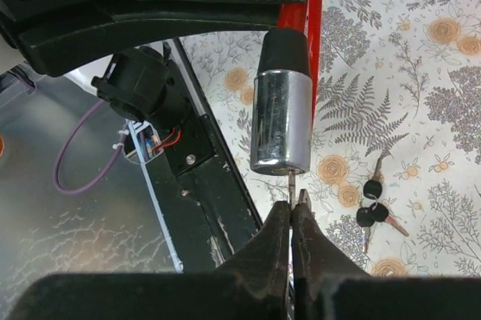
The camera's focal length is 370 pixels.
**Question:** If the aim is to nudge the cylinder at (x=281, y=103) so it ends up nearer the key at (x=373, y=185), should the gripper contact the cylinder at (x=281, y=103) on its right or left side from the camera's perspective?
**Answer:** left

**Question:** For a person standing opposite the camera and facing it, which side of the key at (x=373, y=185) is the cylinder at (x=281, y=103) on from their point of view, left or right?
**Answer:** right

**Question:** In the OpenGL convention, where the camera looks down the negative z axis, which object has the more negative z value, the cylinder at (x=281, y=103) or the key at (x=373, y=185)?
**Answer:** the key

